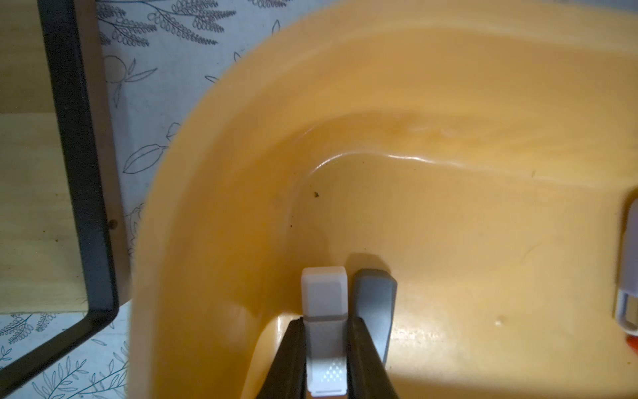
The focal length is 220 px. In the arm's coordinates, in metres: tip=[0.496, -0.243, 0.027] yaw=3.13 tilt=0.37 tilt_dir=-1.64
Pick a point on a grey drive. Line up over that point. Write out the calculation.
Grey drive: at (375, 300)
Going straight down, the gripper lands at: (321, 326)
Error right in the picture ≈ 0.023 m
Error up in the picture ≈ 0.010 m
Picture right, in the arm's axes = (cos(yaw), sin(yaw)) = (cos(3.13), sin(3.13)) = (-1.000, 0.012)
Picture up, in the arm's axes = (-sin(yaw), cos(yaw)) = (-0.012, -1.000)
Move = error right × picture right + error up × picture up = 0.023 × (-1.000, 0.012) + 0.010 × (-0.012, -1.000) = (-0.023, -0.010) m
New position = tip + move = (0.496, -0.243) + (-0.023, -0.010) = (0.473, -0.253) m
Distance to move = √((-0.023)² + (-0.010)²) = 0.025 m
Lined up before moving (within 0.02 m)? 0.025 ≥ 0.02, so no
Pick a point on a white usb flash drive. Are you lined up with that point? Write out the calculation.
White usb flash drive: at (324, 297)
Going straight down, the gripper lands at: (321, 326)
Error right in the picture ≈ 0.001 m
Error up in the picture ≈ 0.019 m
Picture right, in the arm's axes = (cos(yaw), sin(yaw)) = (cos(3.13), sin(3.13)) = (-1.000, 0.012)
Picture up, in the arm's axes = (-sin(yaw), cos(yaw)) = (-0.012, -1.000)
Move = error right × picture right + error up × picture up = 0.001 × (-1.000, 0.012) + 0.019 × (-0.012, -1.000) = (-0.001, -0.019) m
New position = tip + move = (0.496, -0.243) + (-0.001, -0.019) = (0.495, -0.262) m
Distance to move = √((-0.001)² + (-0.019)²) = 0.019 m
Lined up (within 0.02 m)? 0.019 < 0.02, so yes
